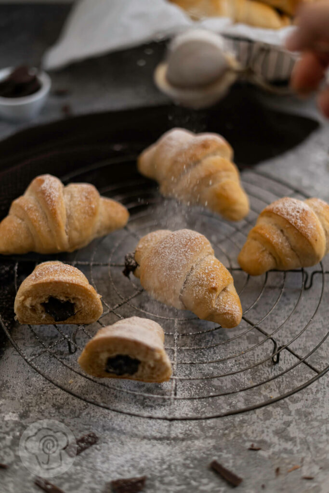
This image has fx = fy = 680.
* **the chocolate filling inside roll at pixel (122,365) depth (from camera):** 49.3 cm
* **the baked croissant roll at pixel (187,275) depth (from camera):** 54.0 cm
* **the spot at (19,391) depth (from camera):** 51.8 cm
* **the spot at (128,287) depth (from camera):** 59.4 cm
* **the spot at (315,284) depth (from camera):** 60.9 cm
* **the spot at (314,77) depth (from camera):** 43.3 cm
